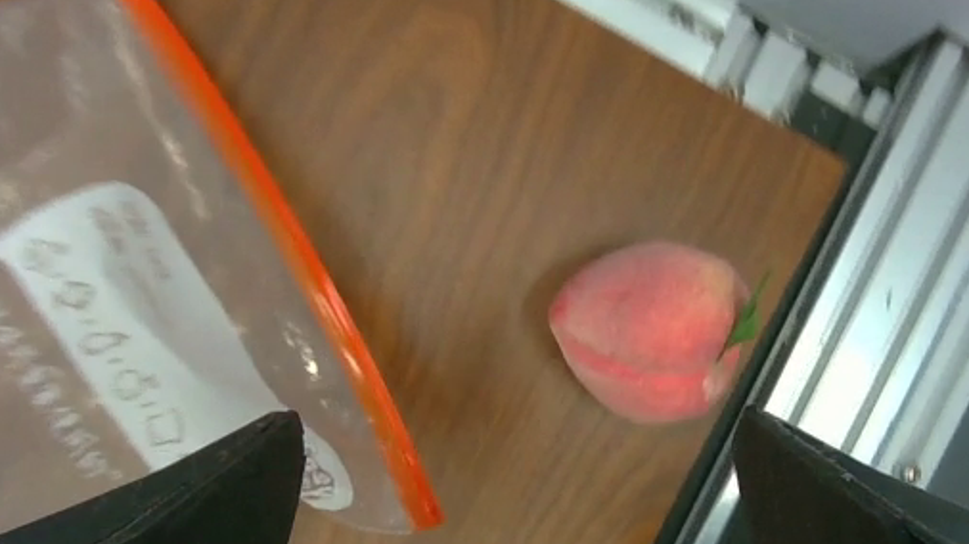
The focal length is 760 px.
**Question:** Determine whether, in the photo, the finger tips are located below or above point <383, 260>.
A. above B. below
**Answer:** B. below

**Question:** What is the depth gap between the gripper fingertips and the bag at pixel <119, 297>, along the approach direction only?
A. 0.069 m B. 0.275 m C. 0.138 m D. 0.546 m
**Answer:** C. 0.138 m

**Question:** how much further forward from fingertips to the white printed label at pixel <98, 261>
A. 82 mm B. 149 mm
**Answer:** B. 149 mm

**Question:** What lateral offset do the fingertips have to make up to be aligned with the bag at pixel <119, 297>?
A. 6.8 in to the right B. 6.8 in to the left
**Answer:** B. 6.8 in to the left

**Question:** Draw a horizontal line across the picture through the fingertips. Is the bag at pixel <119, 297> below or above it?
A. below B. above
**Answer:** B. above

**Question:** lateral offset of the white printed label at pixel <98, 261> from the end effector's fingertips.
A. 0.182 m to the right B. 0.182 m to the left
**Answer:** B. 0.182 m to the left

